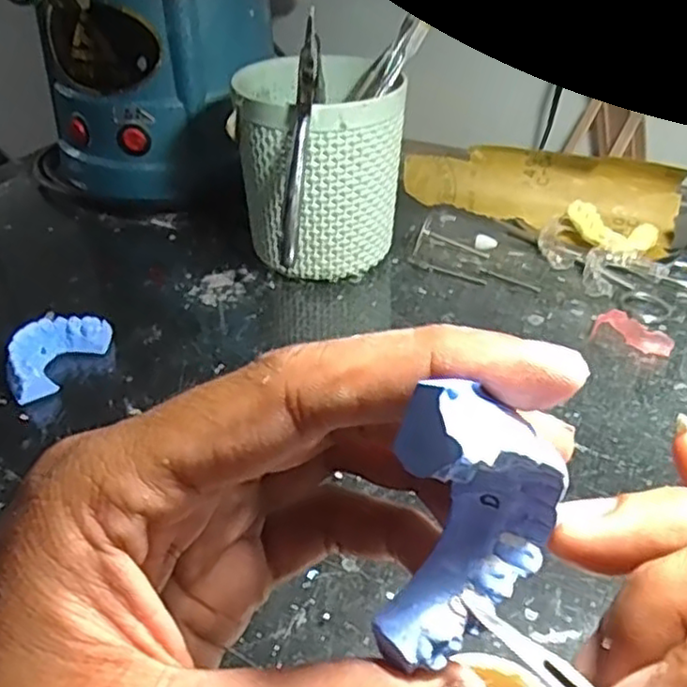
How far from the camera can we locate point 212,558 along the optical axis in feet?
0.519

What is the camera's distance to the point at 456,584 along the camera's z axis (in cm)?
13.5

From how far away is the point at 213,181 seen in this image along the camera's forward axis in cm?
47.6

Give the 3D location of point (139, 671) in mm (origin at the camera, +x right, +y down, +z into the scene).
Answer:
(-34, 55, 118)

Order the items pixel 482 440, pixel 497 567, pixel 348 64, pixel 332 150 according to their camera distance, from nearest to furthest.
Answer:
1. pixel 482 440
2. pixel 497 567
3. pixel 332 150
4. pixel 348 64

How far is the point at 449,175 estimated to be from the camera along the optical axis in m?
0.489

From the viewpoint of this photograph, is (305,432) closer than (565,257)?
Yes

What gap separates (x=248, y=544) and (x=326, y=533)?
2.1 cm

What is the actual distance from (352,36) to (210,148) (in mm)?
226

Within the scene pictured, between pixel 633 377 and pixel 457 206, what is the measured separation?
0.603 feet

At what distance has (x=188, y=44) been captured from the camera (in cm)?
45.0

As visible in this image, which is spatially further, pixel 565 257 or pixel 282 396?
pixel 565 257

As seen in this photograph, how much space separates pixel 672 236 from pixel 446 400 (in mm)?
407

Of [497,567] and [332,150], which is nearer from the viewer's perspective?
[497,567]

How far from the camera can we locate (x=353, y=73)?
1.418 ft

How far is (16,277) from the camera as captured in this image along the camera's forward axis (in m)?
0.453

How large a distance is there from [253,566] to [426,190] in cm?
36.4

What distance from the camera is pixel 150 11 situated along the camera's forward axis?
0.435 m

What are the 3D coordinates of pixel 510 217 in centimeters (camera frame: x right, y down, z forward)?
(11.4, -8.6, 47.9)

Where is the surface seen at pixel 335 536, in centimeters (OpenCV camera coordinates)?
(-0.2, 4.9, 17.8)

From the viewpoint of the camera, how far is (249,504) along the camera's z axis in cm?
15.9

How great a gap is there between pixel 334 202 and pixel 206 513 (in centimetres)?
27.5

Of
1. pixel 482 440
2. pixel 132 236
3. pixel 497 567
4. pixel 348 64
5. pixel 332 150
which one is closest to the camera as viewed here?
pixel 482 440
